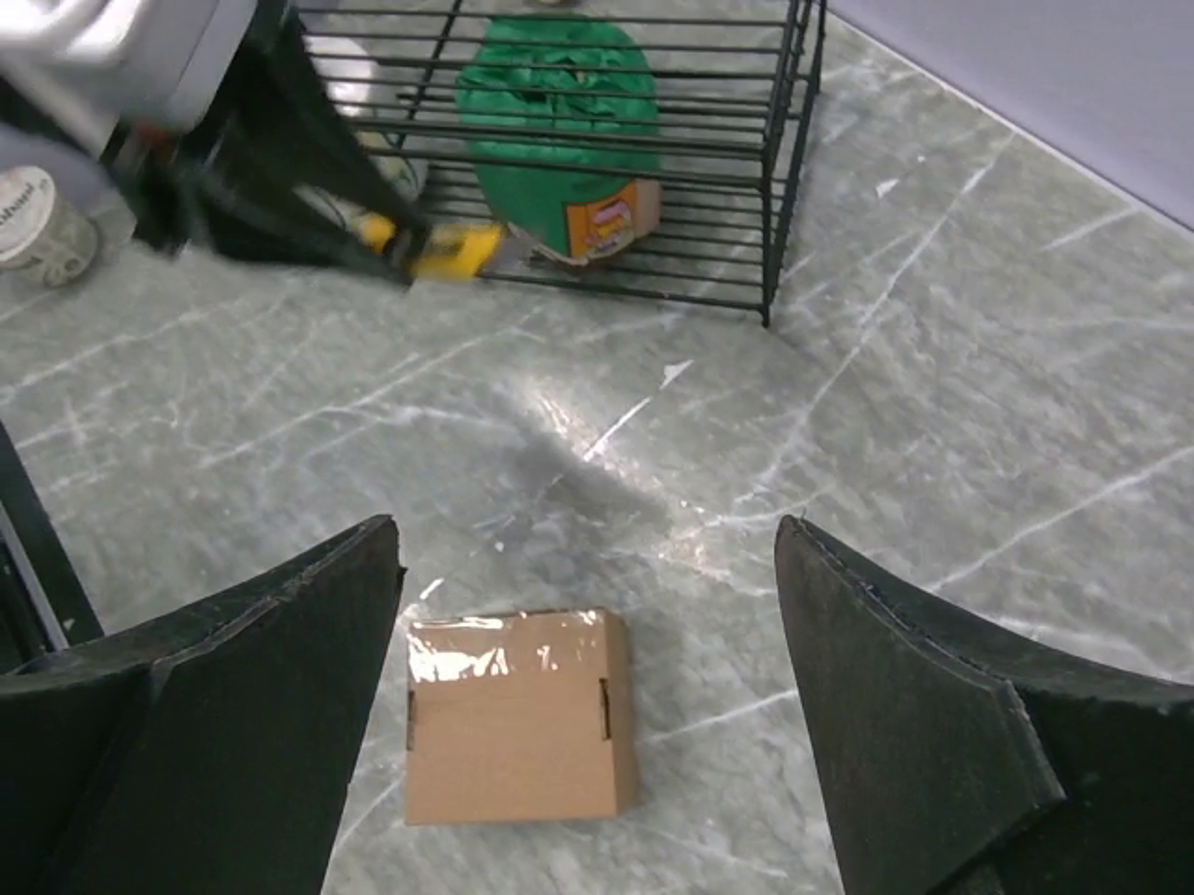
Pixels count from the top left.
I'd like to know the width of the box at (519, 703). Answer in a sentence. To fit around the box at (519, 703), the fingers should spread 12.0 cm.
